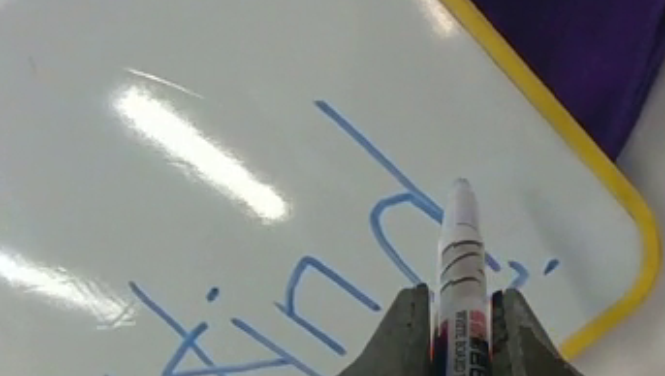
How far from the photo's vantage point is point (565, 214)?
24.6 centimetres

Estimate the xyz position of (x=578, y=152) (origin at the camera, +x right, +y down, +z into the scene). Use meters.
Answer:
(0.073, -0.011, 0.240)

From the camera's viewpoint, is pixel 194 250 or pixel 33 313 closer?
pixel 194 250

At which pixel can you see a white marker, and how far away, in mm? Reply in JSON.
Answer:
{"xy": [464, 305], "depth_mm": 144}

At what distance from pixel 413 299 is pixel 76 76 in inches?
6.78

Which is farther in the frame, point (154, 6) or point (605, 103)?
point (605, 103)

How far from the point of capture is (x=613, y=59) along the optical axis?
0.30 m

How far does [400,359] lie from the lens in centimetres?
10.6

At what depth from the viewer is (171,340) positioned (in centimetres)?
29.0

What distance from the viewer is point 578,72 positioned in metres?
0.32

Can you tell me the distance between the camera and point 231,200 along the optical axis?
271 mm

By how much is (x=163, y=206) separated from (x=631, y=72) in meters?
0.17

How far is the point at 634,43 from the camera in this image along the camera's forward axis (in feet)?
0.97

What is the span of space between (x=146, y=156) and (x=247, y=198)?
0.111 ft

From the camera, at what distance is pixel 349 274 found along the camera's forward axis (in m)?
0.27

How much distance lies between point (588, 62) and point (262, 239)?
0.14m

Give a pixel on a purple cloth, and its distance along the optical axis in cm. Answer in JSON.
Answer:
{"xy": [584, 31], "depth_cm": 31.9}

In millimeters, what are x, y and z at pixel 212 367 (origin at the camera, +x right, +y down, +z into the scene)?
(-39, 60, 290)

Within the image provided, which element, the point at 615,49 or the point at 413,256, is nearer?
the point at 413,256
